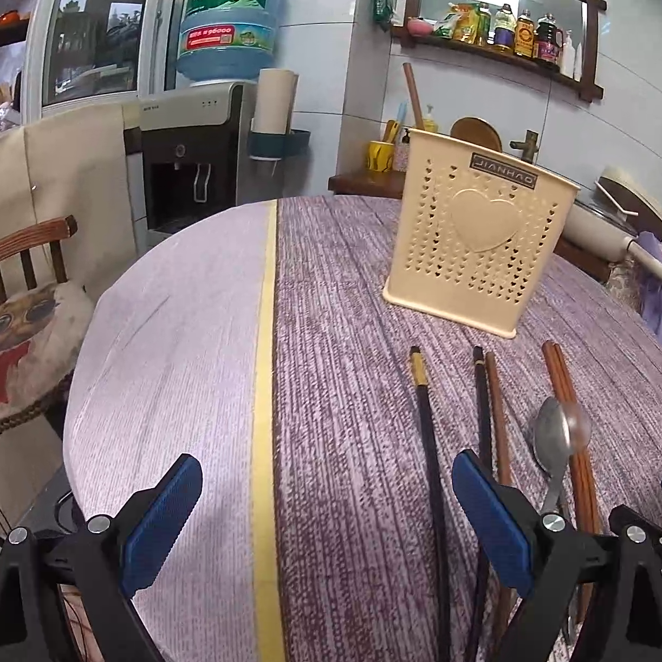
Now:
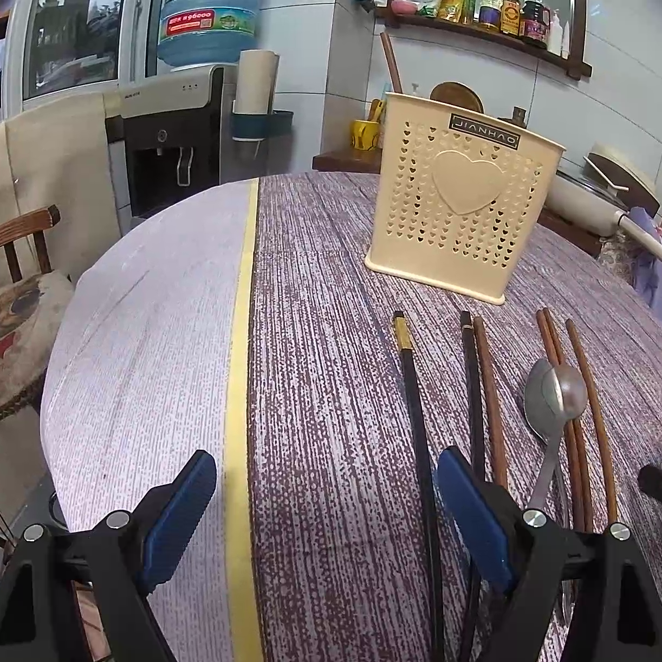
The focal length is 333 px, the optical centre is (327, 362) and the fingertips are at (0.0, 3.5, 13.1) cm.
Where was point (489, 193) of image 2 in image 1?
[505, 231]
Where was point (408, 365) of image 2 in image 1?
[423, 401]
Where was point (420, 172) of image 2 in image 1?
[440, 210]
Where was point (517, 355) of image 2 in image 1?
[526, 389]
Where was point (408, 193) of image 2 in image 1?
[428, 229]
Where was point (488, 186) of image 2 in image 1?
[505, 225]
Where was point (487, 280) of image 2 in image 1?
[500, 315]
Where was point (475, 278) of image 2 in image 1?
[489, 313]
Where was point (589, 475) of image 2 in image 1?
[590, 504]
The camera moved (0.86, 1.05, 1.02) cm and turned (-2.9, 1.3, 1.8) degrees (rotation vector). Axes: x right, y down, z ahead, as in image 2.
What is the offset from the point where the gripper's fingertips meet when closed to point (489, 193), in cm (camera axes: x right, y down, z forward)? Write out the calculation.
Match in image 1: (505, 231)
Lens distortion: too large to triangulate
Depth by eye: about 20.4 cm
Right of the camera: about 12.1 cm
Down from the camera: about -12.7 cm
From the fingertips = (right, down, depth) - fingertips = (12.1, -12.7, 20.4) - (0.0, 3.5, 13.1) = (12.1, -16.2, 7.3) cm
Is that point where the fingertips would close? no
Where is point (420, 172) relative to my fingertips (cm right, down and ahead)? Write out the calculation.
Match in image 1: (440, 210)
Lens distortion: too large to triangulate
Depth by eye: about 21.1 cm
Right of the camera: about 6.9 cm
Down from the camera: about -14.1 cm
From the fingertips = (right, down, depth) - fingertips = (6.9, -14.1, 21.1) - (0.0, 3.5, 13.1) = (6.9, -17.6, 8.0) cm
Is that point where the fingertips would close? no
